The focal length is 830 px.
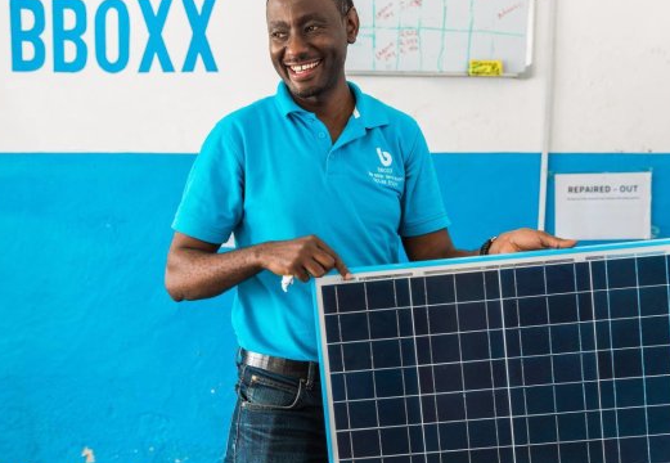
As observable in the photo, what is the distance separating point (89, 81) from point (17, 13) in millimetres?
322

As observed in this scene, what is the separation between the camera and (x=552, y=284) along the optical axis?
1510mm

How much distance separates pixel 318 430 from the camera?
5.51 feet

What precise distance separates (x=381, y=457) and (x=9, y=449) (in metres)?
1.90

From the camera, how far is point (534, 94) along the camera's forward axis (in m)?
2.73

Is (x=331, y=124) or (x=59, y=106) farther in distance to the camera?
(x=59, y=106)

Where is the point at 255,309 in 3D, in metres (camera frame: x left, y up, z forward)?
(0.16, -0.16, 1.70)

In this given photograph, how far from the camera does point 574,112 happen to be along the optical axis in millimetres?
2737

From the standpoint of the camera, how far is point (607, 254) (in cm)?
148

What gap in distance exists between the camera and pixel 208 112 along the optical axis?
280cm

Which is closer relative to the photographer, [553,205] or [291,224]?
[291,224]

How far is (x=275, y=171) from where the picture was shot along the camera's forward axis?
5.37 ft

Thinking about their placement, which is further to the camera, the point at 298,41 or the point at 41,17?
the point at 41,17

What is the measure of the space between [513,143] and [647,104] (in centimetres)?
45

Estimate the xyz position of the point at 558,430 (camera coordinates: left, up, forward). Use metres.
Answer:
(-0.42, -0.37, 1.54)

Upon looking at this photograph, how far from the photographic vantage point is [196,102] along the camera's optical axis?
2.80 m

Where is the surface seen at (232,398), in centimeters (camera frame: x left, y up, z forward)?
(36, -58, 291)

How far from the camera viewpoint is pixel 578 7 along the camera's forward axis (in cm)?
269

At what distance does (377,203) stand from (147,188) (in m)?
1.35

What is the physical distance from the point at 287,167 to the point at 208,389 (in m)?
1.47

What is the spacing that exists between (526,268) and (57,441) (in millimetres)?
2078
